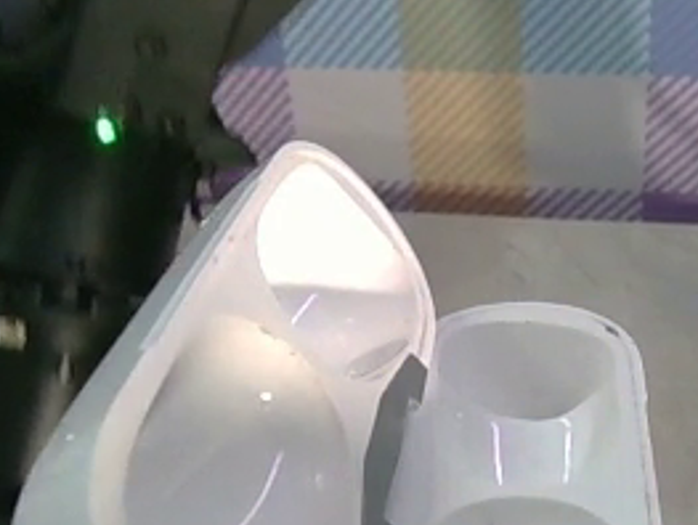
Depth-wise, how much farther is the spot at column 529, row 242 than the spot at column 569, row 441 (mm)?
Looks like 595 mm.

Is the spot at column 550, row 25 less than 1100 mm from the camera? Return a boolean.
True

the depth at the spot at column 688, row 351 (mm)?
Depth: 551 mm.

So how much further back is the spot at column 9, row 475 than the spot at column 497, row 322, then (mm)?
About 162 mm further away.

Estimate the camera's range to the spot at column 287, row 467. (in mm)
Approximately 68 mm.

